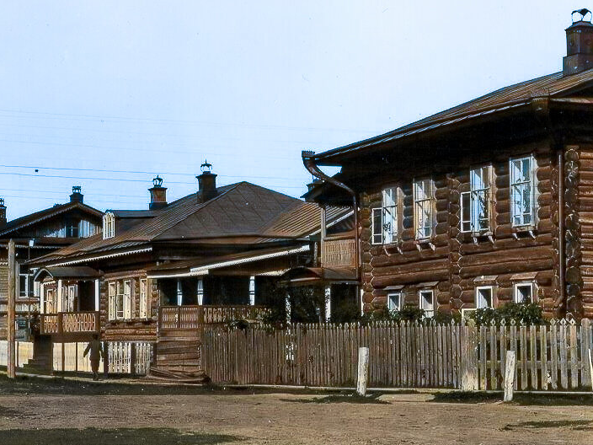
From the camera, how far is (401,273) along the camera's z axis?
35.5 meters

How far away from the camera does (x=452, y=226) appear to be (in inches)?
1305

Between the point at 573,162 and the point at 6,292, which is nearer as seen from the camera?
the point at 573,162

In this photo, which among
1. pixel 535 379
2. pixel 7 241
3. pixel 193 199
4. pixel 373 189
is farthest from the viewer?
pixel 7 241

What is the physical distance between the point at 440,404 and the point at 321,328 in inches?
332

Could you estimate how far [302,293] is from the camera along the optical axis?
37152 millimetres

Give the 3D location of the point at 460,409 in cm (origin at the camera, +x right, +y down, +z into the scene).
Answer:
(271, 308, 2155)

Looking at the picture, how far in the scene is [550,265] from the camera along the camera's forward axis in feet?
97.3

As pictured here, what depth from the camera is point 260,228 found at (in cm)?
5501

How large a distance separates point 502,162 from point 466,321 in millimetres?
5615

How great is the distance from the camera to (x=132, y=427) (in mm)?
17875

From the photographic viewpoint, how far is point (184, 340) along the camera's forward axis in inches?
1615

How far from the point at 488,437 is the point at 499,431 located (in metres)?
1.18

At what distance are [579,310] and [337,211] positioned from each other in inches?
715

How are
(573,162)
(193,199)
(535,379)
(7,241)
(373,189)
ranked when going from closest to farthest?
(535,379) → (573,162) → (373,189) → (193,199) → (7,241)

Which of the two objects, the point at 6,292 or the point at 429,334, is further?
the point at 6,292

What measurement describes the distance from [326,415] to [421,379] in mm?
7808

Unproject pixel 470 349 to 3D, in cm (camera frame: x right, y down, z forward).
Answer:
(353, 257, 2647)

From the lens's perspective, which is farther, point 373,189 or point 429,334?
point 373,189

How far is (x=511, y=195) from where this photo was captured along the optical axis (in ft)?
102

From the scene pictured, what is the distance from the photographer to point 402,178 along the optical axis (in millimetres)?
35271

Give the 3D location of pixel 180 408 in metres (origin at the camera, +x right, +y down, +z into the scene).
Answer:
(-2.06, 3.31, 23.11)

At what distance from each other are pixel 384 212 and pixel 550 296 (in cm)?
772
